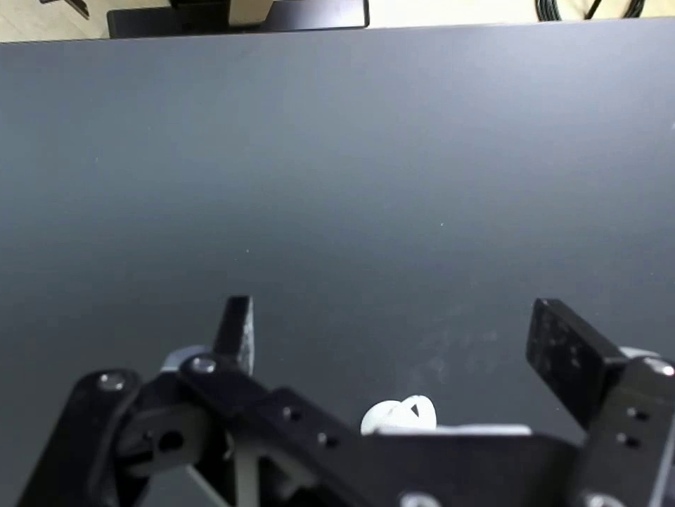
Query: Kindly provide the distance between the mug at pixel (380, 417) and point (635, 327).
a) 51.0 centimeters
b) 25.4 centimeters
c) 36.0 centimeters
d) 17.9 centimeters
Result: c
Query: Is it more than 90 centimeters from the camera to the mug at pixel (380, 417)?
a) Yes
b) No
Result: b
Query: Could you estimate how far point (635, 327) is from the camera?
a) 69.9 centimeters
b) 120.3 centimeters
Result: a
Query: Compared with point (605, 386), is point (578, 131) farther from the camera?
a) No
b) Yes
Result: b
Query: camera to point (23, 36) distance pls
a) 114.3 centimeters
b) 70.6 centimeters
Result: a
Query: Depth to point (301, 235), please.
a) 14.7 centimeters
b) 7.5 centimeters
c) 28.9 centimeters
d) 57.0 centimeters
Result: d
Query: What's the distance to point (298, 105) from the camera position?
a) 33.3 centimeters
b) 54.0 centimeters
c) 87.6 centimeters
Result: b
